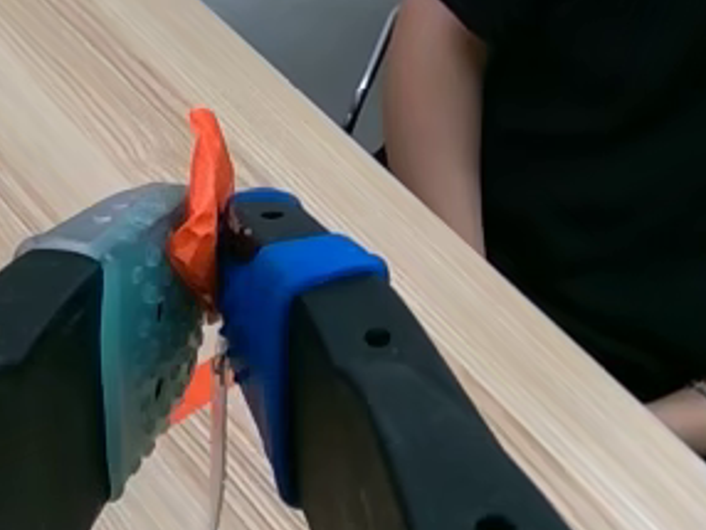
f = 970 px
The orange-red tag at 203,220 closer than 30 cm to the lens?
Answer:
Yes
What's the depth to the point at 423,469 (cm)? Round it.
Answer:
Around 7 cm.
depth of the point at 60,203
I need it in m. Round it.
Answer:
0.55 m, roughly.
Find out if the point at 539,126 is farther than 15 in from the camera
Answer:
Yes
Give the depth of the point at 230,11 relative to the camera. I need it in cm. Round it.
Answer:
It's roughly 103 cm from the lens.
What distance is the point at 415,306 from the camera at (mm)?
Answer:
Approximately 575 mm.
